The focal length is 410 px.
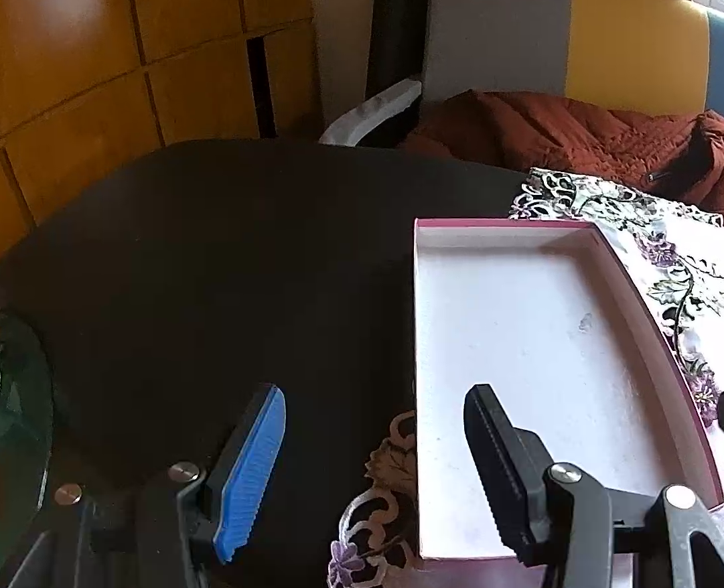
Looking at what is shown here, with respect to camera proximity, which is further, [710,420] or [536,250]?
[536,250]

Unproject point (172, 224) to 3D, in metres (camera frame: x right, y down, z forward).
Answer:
(-0.247, -0.089, 0.491)

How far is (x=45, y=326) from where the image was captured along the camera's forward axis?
36.3 centimetres

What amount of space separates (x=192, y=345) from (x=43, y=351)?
0.193 meters

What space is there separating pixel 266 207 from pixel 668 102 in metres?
0.953

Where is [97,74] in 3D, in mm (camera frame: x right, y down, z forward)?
(-558, -451, 640)

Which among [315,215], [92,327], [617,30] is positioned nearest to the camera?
[92,327]

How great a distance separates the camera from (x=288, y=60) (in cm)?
120.6

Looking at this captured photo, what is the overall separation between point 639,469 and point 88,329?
1.603 feet

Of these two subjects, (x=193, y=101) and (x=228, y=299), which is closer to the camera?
(x=228, y=299)

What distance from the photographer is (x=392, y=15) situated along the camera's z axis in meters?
0.993

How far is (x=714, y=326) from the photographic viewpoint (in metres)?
0.284

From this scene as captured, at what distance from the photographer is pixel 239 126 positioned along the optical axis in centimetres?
111.4

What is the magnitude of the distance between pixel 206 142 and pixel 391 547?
0.761m

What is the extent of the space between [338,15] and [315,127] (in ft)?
1.463

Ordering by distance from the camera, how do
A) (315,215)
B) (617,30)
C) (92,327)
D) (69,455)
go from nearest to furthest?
(69,455) < (92,327) < (315,215) < (617,30)

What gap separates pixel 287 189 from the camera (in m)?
0.530

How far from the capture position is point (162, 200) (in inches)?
21.51

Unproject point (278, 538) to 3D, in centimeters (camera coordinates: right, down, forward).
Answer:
(-4.9, 14.2, 20.6)

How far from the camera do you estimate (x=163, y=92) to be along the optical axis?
82.3 centimetres

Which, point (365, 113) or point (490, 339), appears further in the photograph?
point (365, 113)

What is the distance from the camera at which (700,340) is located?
0.275 m

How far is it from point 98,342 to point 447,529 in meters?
0.343
